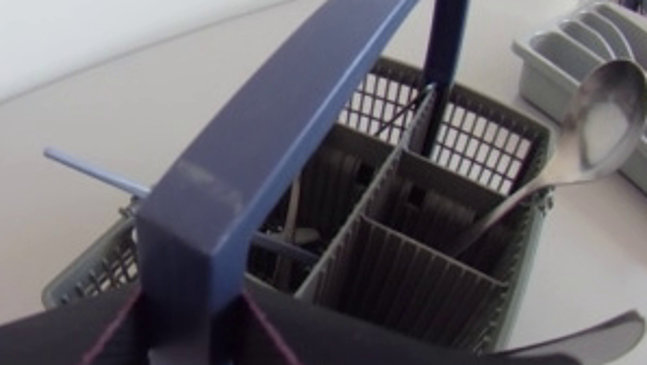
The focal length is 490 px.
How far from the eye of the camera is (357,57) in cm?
9.7

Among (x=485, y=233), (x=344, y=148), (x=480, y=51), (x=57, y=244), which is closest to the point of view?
(x=485, y=233)

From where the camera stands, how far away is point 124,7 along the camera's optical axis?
17.94 inches

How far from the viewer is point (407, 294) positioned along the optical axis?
0.21 meters

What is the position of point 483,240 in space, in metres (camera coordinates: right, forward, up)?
(0.081, 0.237, -0.028)

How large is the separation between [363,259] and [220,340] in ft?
0.43

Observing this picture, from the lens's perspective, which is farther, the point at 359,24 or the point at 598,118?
the point at 598,118

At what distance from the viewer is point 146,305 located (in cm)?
8.5

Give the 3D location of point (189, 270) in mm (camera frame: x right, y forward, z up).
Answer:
(-20, 74, -14)

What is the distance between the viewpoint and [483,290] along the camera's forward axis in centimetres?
19.9

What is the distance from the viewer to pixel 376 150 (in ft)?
0.83

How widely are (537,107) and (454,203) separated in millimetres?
296

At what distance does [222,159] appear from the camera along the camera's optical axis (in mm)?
80

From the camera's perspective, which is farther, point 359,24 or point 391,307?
point 391,307

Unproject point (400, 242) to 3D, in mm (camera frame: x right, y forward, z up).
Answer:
(33, 202, -24)

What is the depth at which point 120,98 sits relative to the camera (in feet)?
1.38

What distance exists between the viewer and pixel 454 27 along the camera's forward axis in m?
0.24

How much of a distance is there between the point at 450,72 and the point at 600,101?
8.9 cm

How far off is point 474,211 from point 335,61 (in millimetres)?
166

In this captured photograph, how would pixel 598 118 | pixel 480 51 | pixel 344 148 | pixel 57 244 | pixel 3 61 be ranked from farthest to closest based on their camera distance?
pixel 480 51 → pixel 3 61 → pixel 57 244 → pixel 344 148 → pixel 598 118

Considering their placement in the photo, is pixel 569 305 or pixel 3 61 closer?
pixel 569 305

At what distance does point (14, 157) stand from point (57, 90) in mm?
99

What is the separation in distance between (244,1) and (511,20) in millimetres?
364
